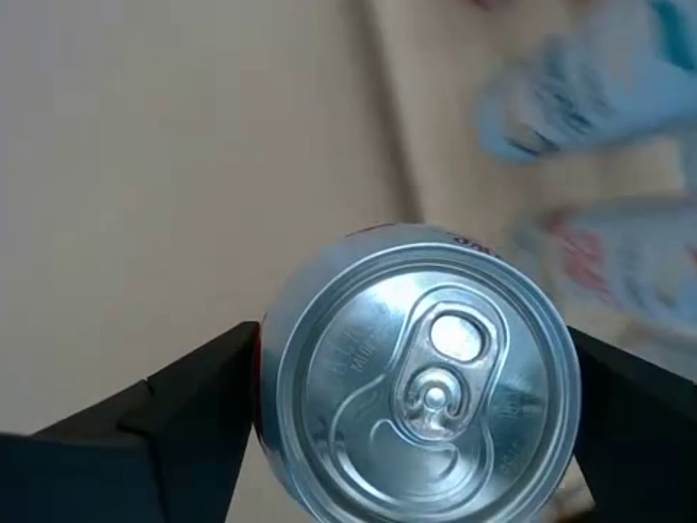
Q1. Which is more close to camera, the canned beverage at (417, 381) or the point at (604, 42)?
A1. The canned beverage at (417, 381).

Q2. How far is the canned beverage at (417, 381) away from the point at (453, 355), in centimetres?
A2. 0.8 centimetres.

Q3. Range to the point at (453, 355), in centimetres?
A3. 8.4 centimetres.

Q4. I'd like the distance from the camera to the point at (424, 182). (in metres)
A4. 0.271 metres.

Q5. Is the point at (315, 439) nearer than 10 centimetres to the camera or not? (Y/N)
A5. Y.

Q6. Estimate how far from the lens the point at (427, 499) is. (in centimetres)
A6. 8.1 centimetres.

